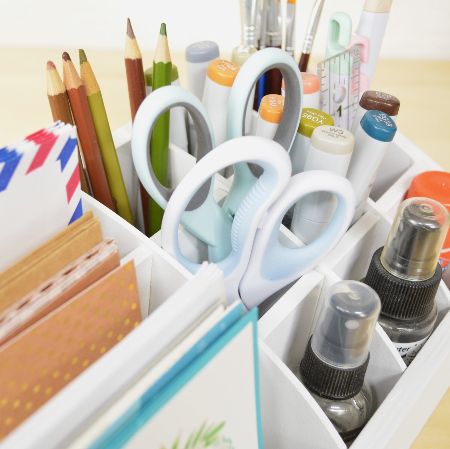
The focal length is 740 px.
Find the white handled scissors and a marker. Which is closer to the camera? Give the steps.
White handled scissors: at (260, 218), depth ≈ 32.4 cm
Marker: at (304, 145), depth ≈ 37.1 cm
Depths: 32.4 < 37.1
Closer: white handled scissors
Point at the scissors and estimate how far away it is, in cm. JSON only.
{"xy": [243, 179], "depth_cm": 35.6}
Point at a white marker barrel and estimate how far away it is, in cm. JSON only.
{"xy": [330, 160], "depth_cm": 34.1}
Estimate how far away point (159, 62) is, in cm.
35.0
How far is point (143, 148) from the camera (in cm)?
31.7
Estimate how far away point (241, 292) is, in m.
0.36
